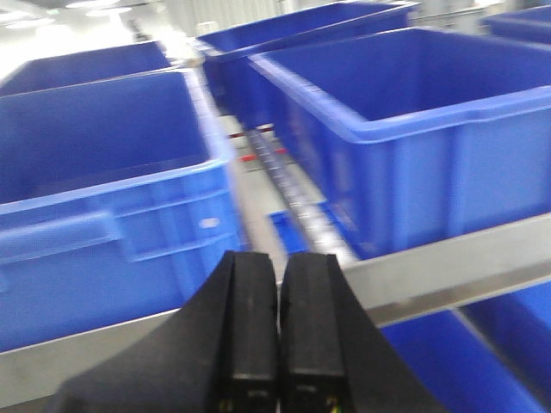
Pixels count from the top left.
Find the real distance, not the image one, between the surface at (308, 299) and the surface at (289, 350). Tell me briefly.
approx 0.017 m
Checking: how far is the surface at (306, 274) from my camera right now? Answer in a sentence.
It's 0.106 m away.
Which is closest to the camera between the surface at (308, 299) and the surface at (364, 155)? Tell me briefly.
The surface at (308, 299), it seems.
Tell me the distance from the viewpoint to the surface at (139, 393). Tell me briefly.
0.061 m.
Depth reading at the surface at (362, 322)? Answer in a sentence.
The camera is 0.089 m from the surface at (362, 322).
